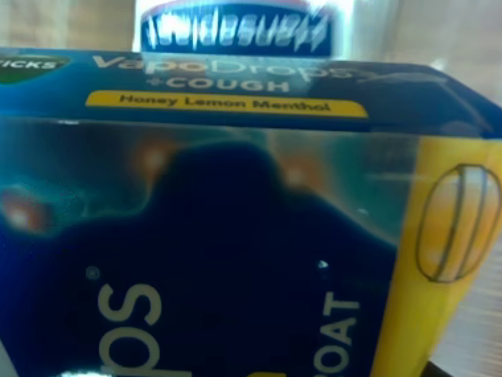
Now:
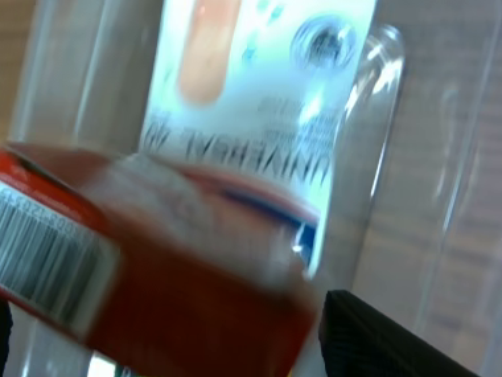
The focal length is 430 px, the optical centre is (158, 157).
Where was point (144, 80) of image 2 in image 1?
out of view
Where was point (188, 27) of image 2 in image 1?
out of view
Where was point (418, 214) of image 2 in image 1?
[432, 25]
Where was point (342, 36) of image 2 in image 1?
out of view
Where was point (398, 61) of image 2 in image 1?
out of view
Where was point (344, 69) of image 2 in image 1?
out of view
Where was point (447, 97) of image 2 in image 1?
out of view
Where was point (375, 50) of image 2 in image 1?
out of view
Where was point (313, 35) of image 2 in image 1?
out of view
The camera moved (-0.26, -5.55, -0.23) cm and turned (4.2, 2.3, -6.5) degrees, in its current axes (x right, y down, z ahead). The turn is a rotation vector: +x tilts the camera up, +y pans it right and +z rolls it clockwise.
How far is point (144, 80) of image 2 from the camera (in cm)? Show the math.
In image 1: out of view, so can't triangulate
Estimated depth ~ 22.0 cm
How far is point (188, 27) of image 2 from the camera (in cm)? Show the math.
In image 1: out of view, so can't triangulate
Estimated depth ~ 17.4 cm
